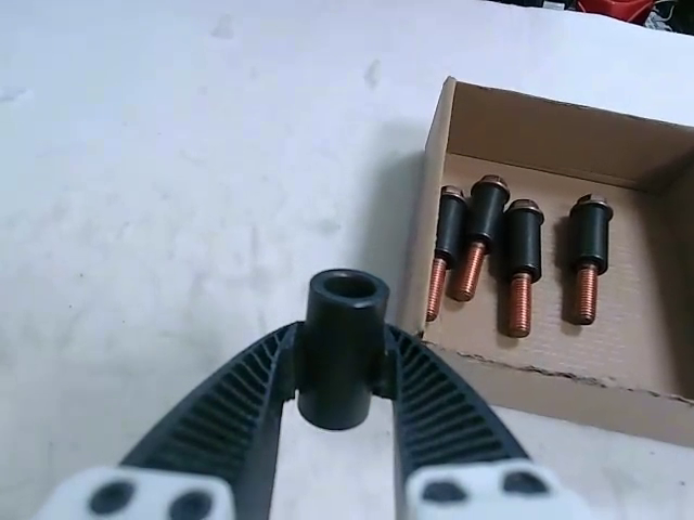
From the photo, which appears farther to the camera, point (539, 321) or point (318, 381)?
point (539, 321)

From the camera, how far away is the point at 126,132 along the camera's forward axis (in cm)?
27.9

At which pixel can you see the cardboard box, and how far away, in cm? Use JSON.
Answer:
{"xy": [564, 134], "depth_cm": 26.2}

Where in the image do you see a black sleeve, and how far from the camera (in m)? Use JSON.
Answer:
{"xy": [345, 347], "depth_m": 0.120}

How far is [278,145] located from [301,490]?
0.602 ft

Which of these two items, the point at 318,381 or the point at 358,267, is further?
the point at 358,267

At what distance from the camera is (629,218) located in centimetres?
27.0

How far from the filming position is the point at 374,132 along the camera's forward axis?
29.5 centimetres

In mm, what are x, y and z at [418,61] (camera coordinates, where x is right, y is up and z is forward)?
(41, 137, 337)

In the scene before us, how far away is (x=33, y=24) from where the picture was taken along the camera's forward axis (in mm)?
331

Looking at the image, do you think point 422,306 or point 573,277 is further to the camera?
point 573,277

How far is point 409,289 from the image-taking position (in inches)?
8.30

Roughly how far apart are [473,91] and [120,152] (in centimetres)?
19.3

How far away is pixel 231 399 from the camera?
0.099 meters

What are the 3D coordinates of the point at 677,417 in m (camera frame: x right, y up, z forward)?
(0.119, -0.059, 0.183)

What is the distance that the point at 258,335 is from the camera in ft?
0.717

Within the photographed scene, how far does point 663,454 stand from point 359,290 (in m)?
0.162

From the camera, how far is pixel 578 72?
0.346m

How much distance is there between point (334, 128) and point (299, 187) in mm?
52
